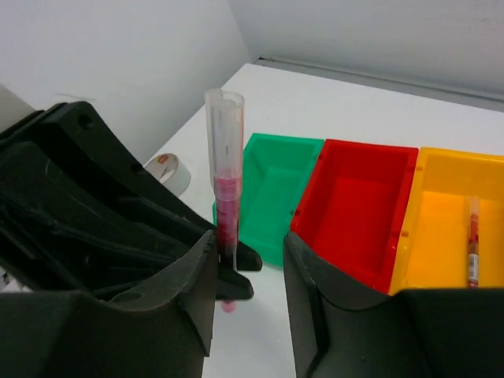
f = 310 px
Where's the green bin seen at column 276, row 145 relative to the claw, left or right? Right.
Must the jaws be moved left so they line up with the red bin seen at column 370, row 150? No.
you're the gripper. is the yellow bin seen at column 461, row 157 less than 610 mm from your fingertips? Yes.
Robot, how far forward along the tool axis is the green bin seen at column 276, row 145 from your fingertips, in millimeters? 293 mm.
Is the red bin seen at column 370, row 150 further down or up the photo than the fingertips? Up.
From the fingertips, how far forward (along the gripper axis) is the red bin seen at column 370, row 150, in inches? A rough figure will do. 9 in.
